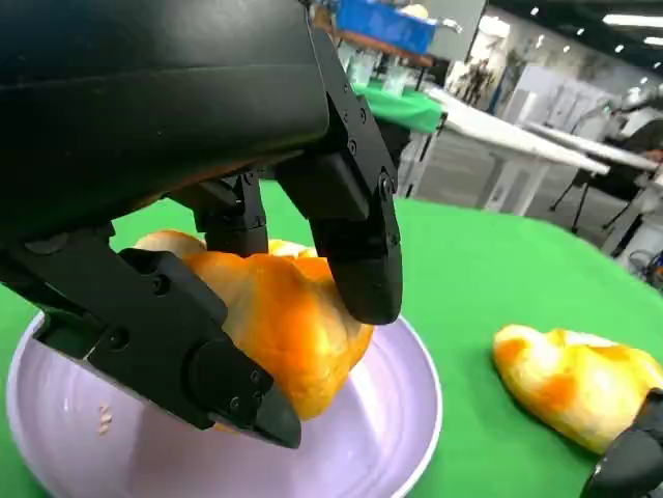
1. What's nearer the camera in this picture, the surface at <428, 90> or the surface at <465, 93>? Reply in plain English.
I'd say the surface at <428, 90>.
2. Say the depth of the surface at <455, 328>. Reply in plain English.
Roughly 309 millimeters.
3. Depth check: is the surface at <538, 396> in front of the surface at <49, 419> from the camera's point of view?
no
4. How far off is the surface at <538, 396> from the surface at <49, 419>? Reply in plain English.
Roughly 244 millimeters.
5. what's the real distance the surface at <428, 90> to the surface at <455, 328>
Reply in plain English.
Best guess: 1131 millimeters.
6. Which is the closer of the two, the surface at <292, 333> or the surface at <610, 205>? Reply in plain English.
The surface at <292, 333> is nearer.
